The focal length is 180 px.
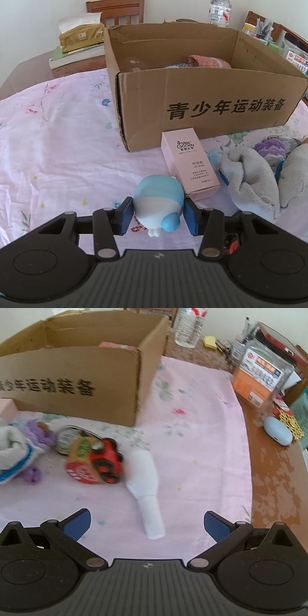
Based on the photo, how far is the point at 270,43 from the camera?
40.0 centimetres

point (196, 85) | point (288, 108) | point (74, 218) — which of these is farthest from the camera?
point (288, 108)

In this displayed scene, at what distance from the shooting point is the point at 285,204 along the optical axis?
0.397 ft

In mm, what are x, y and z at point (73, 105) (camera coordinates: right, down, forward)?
(-137, -83, 270)

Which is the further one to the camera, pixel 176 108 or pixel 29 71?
pixel 29 71

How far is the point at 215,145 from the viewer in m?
0.224

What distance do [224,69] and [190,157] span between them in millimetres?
95

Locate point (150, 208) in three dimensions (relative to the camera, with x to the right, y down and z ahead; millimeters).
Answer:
(-3, 40, 126)

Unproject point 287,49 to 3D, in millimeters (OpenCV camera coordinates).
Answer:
(346, -279, 299)

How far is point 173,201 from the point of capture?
5.03 inches

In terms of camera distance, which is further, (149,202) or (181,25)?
(181,25)

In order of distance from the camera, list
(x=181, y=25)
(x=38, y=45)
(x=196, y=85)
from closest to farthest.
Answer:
(x=196, y=85) → (x=181, y=25) → (x=38, y=45)

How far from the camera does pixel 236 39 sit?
0.310m

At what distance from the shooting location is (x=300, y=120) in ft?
0.896

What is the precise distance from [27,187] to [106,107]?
168 mm

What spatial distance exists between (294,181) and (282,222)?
7.8cm

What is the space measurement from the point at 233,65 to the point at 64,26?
472 millimetres

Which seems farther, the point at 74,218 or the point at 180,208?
the point at 180,208

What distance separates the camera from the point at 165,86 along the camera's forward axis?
150 mm

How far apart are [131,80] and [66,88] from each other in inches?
9.30

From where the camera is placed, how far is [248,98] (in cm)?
18.5

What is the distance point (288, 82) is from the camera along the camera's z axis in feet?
0.559

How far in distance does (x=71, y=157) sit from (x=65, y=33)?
0.394 meters
